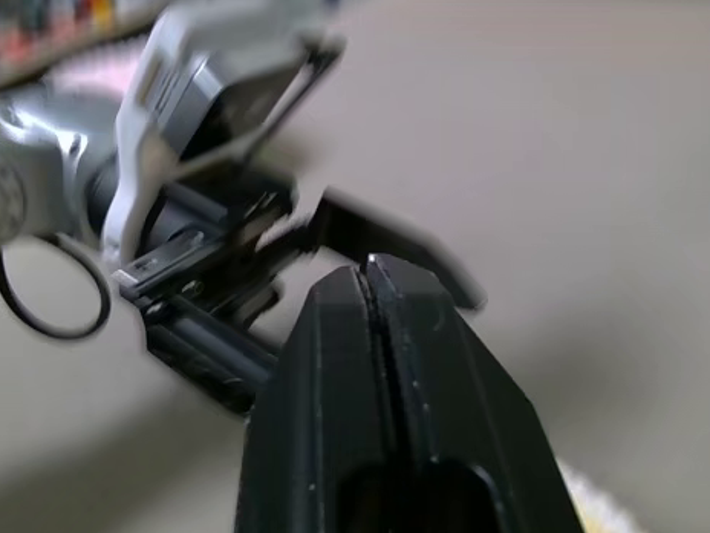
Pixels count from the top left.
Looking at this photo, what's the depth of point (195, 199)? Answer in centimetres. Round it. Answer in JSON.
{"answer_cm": 19}

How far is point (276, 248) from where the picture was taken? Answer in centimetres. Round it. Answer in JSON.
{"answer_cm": 22}

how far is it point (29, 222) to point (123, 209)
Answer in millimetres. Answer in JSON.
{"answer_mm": 67}

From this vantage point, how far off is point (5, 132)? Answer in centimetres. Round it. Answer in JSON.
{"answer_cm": 23}

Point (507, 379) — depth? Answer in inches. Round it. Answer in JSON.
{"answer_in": 3}

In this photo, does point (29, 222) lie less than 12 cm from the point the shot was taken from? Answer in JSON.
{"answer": false}

